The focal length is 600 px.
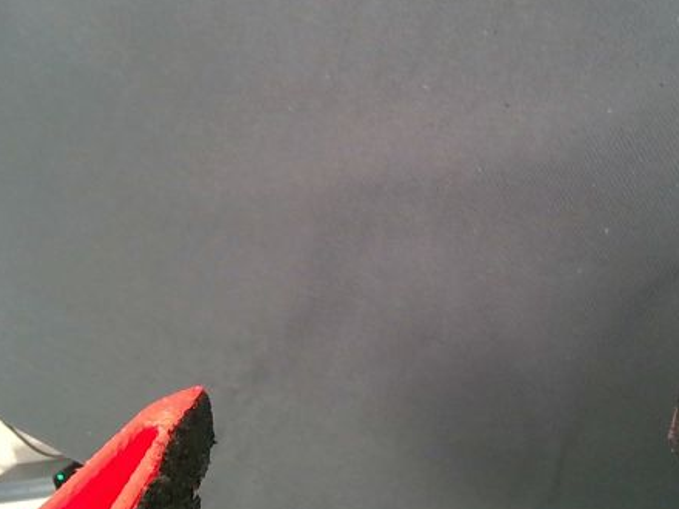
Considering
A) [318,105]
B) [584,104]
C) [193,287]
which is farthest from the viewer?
[193,287]

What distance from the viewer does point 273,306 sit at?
21.1 centimetres

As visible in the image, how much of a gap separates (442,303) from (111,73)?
0.14 m

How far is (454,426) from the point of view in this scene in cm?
19.8

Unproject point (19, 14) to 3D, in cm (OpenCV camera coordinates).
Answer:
(-11.3, -8.5, 22.2)

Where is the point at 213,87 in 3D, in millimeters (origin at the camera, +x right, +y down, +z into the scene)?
(-41, -55, 202)

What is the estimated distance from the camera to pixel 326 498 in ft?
0.72

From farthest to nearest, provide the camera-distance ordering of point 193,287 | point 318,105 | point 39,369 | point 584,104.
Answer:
1. point 39,369
2. point 193,287
3. point 318,105
4. point 584,104

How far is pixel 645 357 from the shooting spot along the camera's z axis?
17.5cm

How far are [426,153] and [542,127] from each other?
3.6 cm

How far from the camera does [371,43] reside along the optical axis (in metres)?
0.18

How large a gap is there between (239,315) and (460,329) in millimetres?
78

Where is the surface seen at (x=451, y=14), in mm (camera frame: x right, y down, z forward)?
(33, -71, 175)

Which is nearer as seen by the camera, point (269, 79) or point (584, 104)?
point (584, 104)

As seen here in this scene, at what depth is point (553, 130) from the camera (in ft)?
0.56

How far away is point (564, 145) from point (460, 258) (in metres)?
0.05

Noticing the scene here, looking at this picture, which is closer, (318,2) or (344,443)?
(318,2)

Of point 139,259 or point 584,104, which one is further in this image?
point 139,259

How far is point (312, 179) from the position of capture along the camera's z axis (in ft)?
0.65

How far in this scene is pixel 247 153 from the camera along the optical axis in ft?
0.67

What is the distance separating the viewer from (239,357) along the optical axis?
218mm

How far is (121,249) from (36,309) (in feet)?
0.16

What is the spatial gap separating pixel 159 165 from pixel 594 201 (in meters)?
0.14
